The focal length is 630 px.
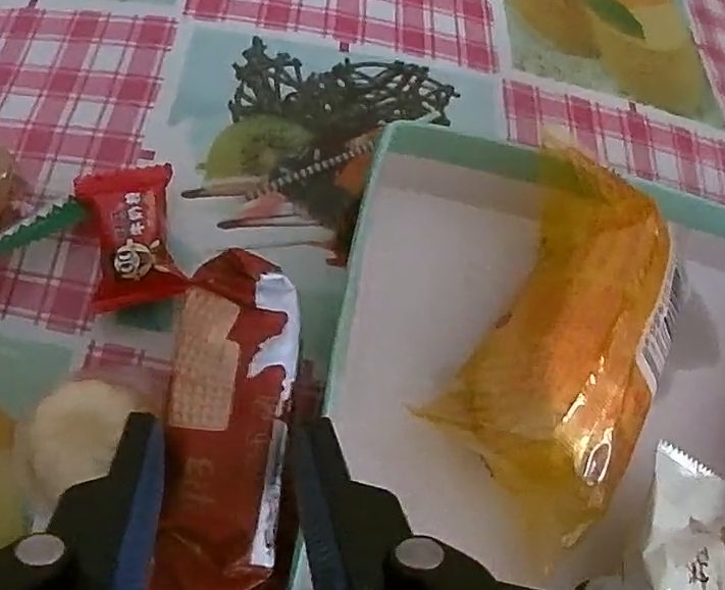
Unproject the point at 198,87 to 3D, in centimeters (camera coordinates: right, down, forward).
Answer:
(-5.4, -7.0, 19.8)

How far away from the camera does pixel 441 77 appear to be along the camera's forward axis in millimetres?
219

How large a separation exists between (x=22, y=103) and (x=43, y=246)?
0.187 ft

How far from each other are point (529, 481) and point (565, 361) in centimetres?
3.0

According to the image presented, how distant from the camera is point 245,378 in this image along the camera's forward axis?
12.5cm

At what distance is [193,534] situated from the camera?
11.3 cm

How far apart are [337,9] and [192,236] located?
10.9 cm

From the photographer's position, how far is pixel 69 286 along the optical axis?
16.5 centimetres

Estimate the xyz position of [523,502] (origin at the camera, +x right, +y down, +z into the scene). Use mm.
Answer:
(43, 53, 153)

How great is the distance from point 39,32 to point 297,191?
4.59 inches

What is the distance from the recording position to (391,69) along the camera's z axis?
0.707 feet

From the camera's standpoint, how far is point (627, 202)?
0.524 ft

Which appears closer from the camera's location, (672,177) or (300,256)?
(300,256)

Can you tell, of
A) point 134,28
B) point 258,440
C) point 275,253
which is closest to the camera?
point 258,440

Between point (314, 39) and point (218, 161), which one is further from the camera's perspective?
point (314, 39)

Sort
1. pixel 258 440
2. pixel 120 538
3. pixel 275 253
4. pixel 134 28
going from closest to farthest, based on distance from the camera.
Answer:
pixel 120 538
pixel 258 440
pixel 275 253
pixel 134 28

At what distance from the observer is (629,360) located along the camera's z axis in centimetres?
14.0

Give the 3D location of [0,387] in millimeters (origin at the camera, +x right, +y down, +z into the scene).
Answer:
(-98, 27, 150)

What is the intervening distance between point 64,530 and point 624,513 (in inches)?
6.23

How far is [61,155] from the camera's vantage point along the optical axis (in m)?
0.178

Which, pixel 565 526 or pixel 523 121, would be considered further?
pixel 523 121

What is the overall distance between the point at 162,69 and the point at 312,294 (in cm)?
9.5

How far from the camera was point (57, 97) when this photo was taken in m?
0.186
